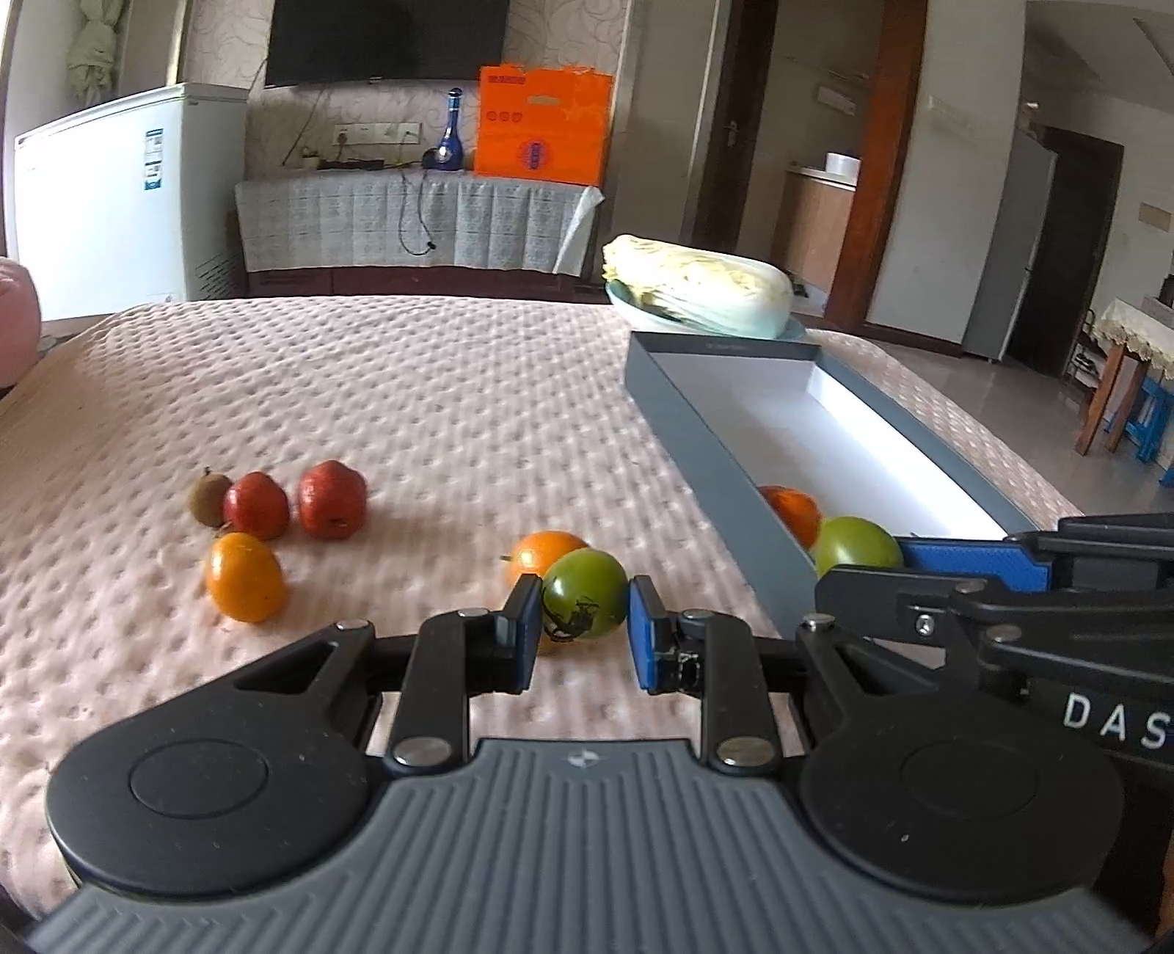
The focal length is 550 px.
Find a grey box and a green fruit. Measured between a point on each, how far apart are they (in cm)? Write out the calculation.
Grey box: at (743, 412), depth ≈ 39.2 cm
Green fruit: at (585, 584), depth ≈ 14.7 cm
Offset across the image ≈ 13.6 cm
Depth offset = 39.2 - 14.7 = 24.5 cm
Total distance = sqrt(offset across the image^2 + depth offset^2) = sqrt(13.6^2 + 24.5^2) = 28.0 cm
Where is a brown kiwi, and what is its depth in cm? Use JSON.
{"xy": [205, 498], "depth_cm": 21.0}
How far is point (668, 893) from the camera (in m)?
0.038
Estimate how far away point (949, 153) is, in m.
1.991
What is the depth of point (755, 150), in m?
3.032
